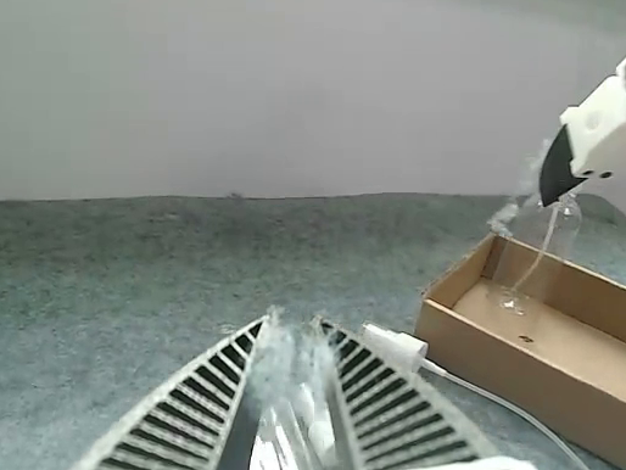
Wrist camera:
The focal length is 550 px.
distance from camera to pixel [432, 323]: 14 inches.
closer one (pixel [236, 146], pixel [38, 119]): Pixel [38, 119].
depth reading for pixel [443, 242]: 21 inches.
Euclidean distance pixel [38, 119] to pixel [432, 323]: 13 inches.
